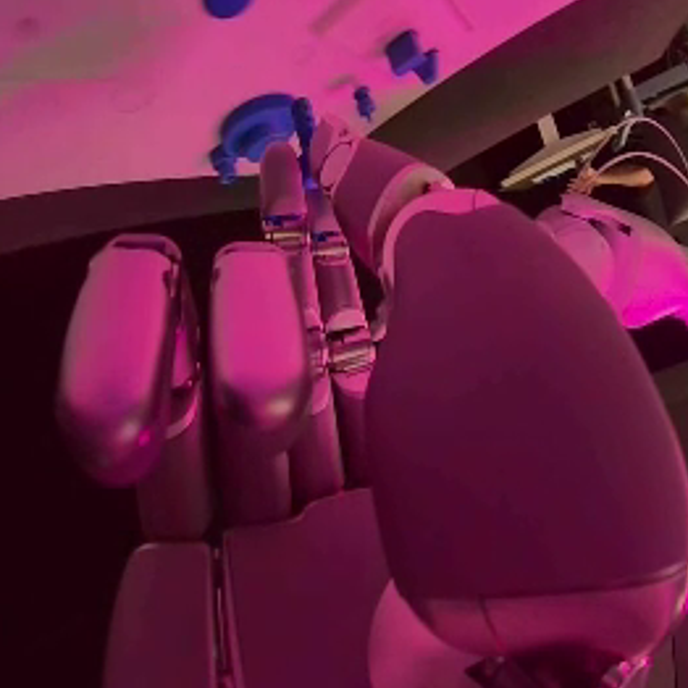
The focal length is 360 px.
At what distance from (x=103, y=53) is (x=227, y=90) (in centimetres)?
8.5

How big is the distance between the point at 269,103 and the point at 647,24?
1.556 feet

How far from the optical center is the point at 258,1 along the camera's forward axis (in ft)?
0.439

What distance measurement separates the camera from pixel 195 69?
0.162 m

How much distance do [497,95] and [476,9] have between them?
24.8cm

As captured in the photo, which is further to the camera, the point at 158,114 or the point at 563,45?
the point at 563,45

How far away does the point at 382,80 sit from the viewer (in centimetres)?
24.5

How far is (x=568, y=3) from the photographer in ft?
0.644

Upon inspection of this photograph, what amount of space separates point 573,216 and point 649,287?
0.122 meters

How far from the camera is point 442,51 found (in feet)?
0.748

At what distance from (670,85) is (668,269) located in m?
1.140

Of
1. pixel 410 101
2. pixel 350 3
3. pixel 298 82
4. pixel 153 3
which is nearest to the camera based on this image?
pixel 153 3

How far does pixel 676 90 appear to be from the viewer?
779mm

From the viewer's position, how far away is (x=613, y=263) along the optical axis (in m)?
0.289

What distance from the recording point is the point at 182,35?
135 mm

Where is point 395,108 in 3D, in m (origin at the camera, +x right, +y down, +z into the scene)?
(0.047, -0.186, 0.314)

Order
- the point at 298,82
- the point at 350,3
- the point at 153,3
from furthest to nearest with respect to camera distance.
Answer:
the point at 298,82 > the point at 350,3 > the point at 153,3

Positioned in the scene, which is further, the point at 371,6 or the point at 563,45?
the point at 563,45

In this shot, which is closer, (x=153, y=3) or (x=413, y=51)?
(x=153, y=3)

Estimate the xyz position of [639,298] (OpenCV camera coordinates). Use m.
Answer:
(0.326, -0.031, 0.302)

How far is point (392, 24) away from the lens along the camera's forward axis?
0.182 meters

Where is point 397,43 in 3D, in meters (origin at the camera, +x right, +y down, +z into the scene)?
(0.031, -0.155, 0.192)

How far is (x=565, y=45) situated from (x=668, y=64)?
115.4 cm
